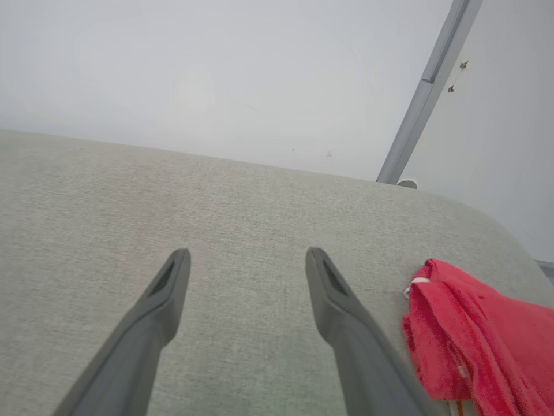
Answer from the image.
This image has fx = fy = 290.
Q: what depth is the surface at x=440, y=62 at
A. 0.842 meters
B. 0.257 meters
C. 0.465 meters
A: C. 0.465 meters
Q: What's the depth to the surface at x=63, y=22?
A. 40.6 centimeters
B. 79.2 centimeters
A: A. 40.6 centimeters
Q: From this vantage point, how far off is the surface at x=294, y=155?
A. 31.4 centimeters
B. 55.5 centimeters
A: B. 55.5 centimeters
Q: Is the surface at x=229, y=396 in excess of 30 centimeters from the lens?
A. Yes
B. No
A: B. No
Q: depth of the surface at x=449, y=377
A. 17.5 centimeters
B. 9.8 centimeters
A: A. 17.5 centimeters
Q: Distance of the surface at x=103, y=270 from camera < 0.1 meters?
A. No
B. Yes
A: A. No
